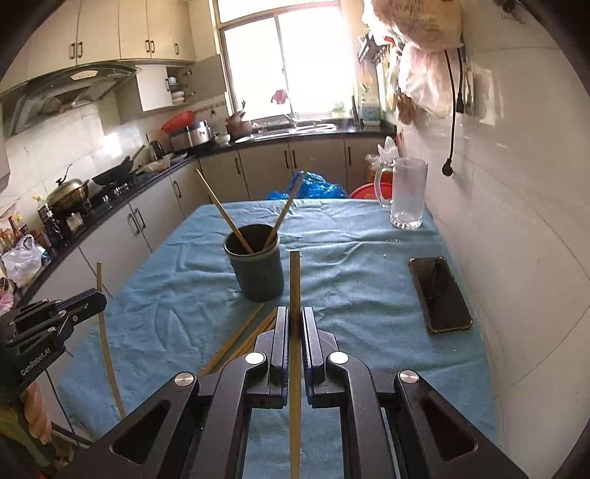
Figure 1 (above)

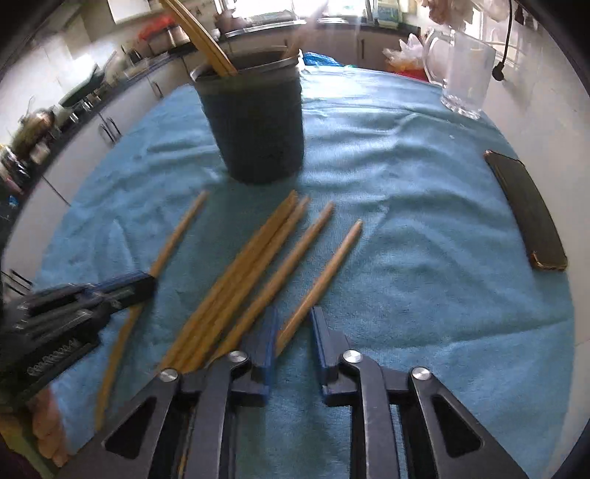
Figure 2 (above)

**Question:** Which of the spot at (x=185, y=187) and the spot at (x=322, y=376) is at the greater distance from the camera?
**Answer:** The spot at (x=185, y=187).

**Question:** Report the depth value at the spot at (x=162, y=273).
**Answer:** 15.4 centimeters.

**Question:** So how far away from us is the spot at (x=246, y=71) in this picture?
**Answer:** 9.5 centimeters.

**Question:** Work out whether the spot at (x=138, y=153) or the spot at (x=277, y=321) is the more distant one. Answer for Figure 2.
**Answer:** The spot at (x=138, y=153).

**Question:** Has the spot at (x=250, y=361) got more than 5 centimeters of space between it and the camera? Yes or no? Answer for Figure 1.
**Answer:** Yes.

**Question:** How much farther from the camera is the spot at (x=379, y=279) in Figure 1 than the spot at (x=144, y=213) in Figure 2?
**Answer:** 17.2 centimeters.

